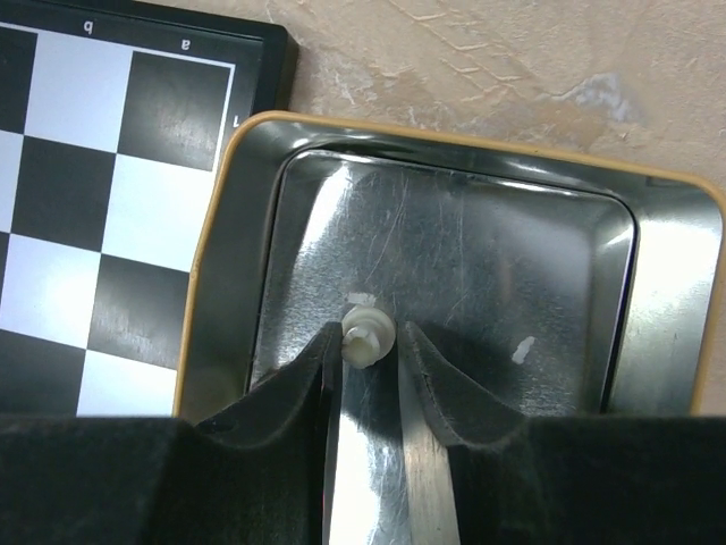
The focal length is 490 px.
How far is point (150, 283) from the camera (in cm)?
15.4
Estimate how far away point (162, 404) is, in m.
0.156
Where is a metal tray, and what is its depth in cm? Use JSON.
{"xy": [543, 252], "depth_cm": 15.4}
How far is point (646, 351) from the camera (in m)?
0.137
